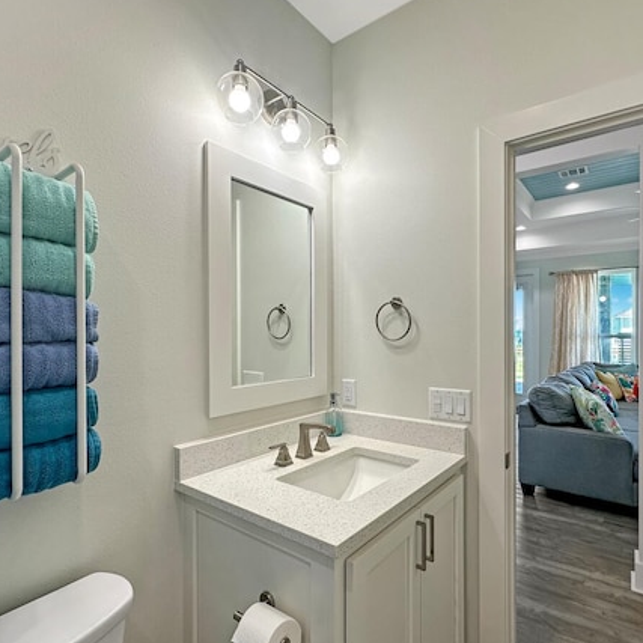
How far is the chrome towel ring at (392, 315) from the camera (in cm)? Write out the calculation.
Endpoints: (394, 296), (394, 345)
Physical span: about 20.0 cm
Span in pixels = 345 - 296 = 49 px
Focal length: about 410 px
Distance from the camera = focal length * physical span / span in pixels = 410 * 20.0 / 49 = 167.3 cm
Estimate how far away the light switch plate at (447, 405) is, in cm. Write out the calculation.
Endpoints: (428, 405), (471, 405)
Physical span: about 16.6 cm
Span in pixels = 471 - 428 = 43 px
Distance from the camera = focal length * physical span / span in pixels = 410 * 16.6 / 43 = 158.3 cm
